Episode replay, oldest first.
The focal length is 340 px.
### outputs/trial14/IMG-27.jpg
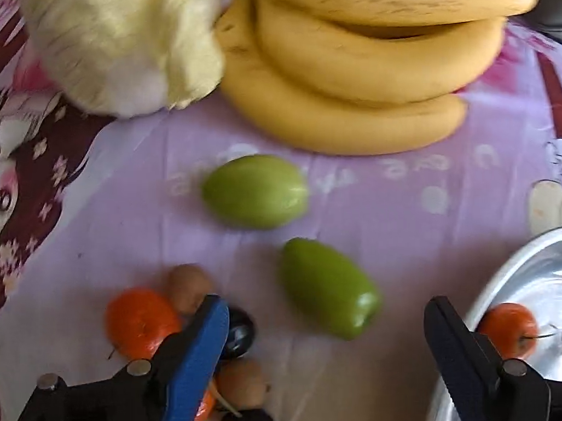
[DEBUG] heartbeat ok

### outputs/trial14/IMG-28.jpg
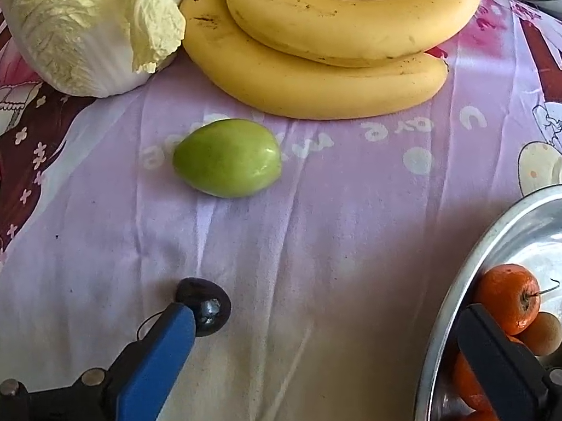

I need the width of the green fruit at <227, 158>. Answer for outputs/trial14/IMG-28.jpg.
3.8 cm.
